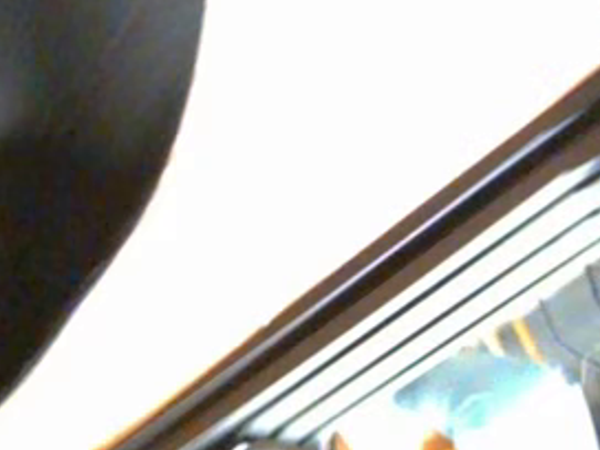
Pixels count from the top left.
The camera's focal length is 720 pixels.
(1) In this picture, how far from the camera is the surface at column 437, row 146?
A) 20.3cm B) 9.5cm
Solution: A) 20.3cm
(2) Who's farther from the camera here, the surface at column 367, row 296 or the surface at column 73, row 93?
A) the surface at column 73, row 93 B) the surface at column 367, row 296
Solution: B) the surface at column 367, row 296
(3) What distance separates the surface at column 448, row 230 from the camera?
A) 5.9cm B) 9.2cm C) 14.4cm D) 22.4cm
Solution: D) 22.4cm
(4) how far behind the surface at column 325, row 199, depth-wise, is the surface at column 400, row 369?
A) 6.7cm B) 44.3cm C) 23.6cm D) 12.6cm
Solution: A) 6.7cm
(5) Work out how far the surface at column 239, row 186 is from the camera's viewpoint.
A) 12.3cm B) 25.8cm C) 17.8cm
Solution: C) 17.8cm
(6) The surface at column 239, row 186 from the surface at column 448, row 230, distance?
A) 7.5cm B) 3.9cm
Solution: A) 7.5cm
